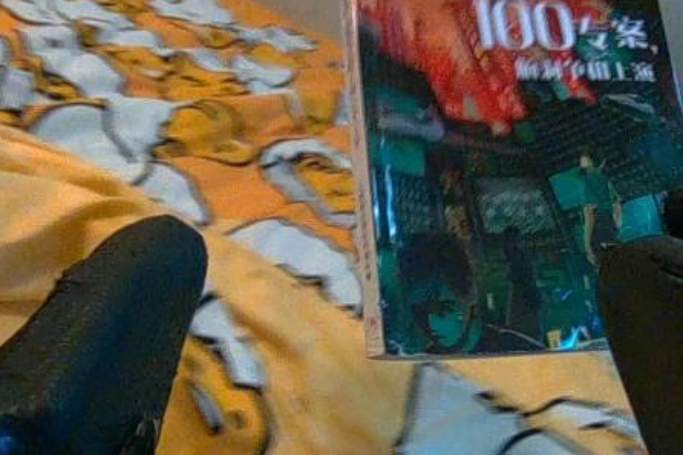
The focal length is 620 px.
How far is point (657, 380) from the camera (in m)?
0.083
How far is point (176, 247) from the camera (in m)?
0.093
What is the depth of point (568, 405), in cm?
56.5
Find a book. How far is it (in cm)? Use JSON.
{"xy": [509, 127], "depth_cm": 25.3}
